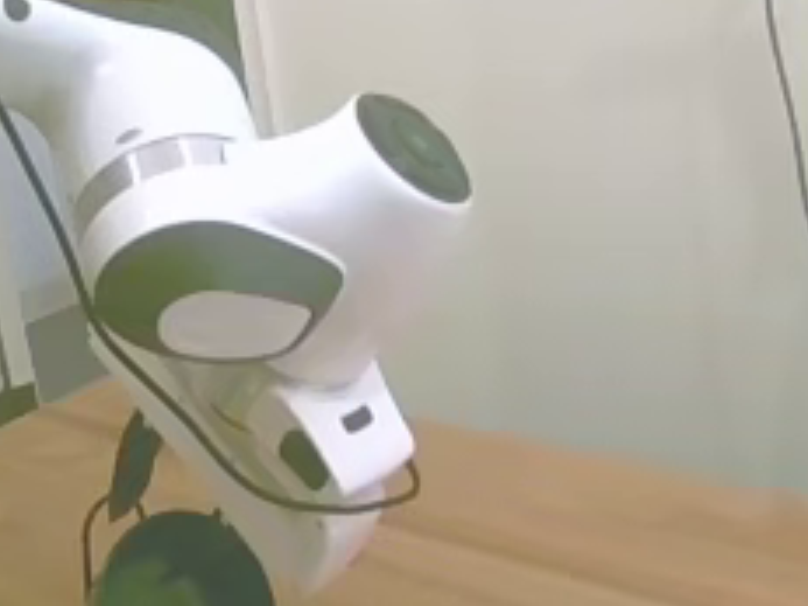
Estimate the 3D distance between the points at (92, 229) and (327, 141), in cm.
10.9
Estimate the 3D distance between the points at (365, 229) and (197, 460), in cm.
21.6
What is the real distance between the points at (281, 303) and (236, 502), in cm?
19.2
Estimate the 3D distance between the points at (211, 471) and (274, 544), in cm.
5.3
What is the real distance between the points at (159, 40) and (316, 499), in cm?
24.1
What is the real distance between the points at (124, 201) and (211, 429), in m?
0.199
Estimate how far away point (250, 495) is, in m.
0.737
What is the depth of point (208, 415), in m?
0.744
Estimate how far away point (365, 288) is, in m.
0.633
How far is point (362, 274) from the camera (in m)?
0.627
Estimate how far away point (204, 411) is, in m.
0.745
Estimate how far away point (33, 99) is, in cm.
64.5
